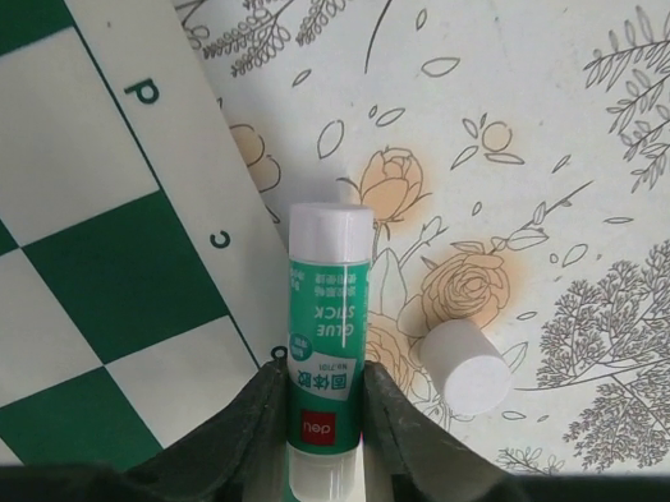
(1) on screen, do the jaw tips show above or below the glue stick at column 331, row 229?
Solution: Below.
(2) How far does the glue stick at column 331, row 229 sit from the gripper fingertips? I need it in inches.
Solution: 1.8 inches.
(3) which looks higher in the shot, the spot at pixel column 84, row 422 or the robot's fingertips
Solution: The robot's fingertips.
